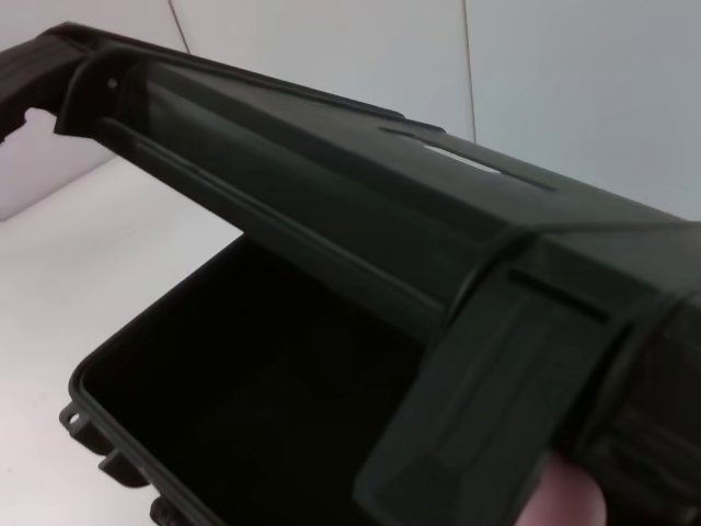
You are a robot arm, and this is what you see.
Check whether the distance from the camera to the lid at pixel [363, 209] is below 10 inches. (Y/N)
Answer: Y
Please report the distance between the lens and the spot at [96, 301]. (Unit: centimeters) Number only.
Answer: 47.4
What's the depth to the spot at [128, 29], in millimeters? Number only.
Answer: 654
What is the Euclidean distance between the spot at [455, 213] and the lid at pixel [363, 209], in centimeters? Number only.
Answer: 2.0
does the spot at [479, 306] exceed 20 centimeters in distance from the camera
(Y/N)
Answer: N
